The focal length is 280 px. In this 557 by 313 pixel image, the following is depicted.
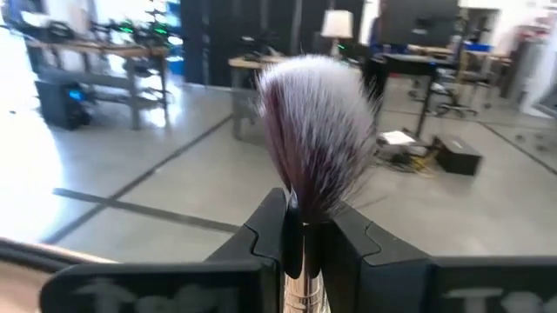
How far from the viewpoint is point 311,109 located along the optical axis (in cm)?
7.6

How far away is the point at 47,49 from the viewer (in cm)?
319.3

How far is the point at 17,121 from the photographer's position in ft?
10.304

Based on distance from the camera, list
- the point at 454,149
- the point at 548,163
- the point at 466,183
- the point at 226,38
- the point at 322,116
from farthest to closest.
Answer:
the point at 226,38, the point at 548,163, the point at 454,149, the point at 466,183, the point at 322,116

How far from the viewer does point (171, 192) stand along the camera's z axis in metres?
2.073

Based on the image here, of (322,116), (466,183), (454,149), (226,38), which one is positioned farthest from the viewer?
(226,38)

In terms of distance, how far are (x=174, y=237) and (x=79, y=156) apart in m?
1.502

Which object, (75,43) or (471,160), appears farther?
(75,43)

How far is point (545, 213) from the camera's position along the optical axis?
2.110m

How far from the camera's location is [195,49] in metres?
4.810

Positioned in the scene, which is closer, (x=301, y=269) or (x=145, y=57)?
(x=301, y=269)

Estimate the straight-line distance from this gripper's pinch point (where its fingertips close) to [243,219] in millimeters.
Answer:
1796

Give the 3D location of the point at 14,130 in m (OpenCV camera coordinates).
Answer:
(-2.701, -0.234, 2.886)

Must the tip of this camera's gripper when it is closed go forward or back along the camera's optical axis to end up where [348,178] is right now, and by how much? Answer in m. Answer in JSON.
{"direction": "back", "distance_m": 0.031}

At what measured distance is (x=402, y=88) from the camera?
5444mm

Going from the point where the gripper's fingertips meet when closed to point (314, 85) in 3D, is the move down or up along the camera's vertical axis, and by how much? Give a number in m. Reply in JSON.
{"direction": "up", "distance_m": 0.037}

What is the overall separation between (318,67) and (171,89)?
524.0 centimetres

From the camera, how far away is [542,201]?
2.278m

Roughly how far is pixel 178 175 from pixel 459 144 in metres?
2.672

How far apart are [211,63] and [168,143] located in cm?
243.5

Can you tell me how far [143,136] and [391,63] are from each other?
265.5 cm

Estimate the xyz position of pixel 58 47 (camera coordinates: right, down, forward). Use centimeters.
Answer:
(-234.7, -114.5, 301.7)

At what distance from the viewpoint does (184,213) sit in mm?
1858

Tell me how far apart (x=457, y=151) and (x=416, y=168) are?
0.383m

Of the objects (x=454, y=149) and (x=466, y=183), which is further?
(x=454, y=149)

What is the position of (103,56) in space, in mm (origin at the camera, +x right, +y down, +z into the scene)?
(-2008, -1129, 3246)

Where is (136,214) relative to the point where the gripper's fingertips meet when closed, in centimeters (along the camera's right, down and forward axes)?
(-91.7, 37.2, 170.8)
